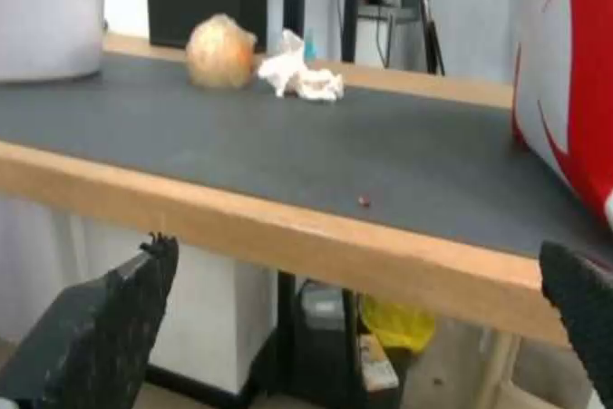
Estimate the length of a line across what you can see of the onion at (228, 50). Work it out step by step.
Physical span ≈ 8.2 cm
Edge pixels: (186, 50), (252, 50)
Apparent span = 252 - 186 = 66 px
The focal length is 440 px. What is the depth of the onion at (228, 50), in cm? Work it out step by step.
Depth = focal length * physical span / apparent span = 440 * 8.2 / 66 = 54.7 cm
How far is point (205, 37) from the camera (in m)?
0.55
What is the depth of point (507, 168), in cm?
36.9
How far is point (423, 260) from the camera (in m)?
0.24
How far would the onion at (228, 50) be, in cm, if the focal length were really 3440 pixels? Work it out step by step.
Depth = focal length * physical span / apparent span = 3440 * 8.2 / 66 = 427.4 cm
